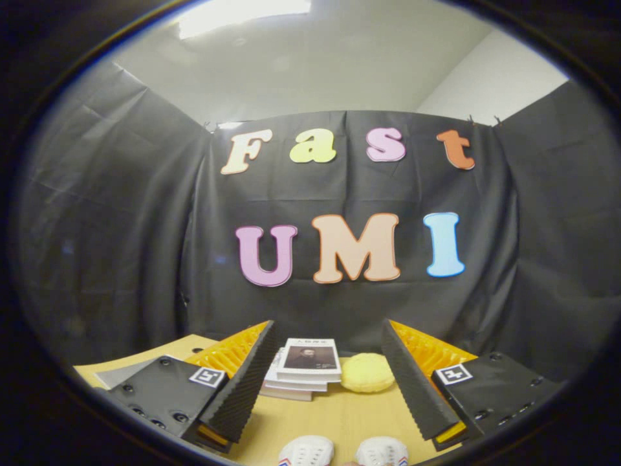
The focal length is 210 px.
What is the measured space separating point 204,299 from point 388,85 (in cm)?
223.2

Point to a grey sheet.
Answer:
(116,373)

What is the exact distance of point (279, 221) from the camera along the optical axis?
98.0 cm

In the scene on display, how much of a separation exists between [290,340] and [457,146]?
51.24 inches

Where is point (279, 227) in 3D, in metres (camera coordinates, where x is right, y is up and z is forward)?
(-0.142, 0.030, 0.972)

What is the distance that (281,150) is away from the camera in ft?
3.460

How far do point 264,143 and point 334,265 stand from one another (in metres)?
0.852

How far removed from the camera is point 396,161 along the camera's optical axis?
91.2 centimetres

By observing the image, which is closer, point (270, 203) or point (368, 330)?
point (368, 330)

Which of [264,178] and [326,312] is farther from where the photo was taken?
[264,178]

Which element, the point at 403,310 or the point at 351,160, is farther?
the point at 351,160

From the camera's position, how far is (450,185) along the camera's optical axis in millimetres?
829

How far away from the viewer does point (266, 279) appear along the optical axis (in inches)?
37.47

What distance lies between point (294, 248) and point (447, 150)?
97.2 centimetres

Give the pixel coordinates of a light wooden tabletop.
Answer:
[336, 414]

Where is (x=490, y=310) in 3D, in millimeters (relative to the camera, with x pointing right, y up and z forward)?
(813, -407, 642)

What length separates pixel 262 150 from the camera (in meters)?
1.081

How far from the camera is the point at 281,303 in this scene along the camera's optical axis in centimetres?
91.8

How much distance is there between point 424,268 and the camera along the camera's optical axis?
0.798 metres
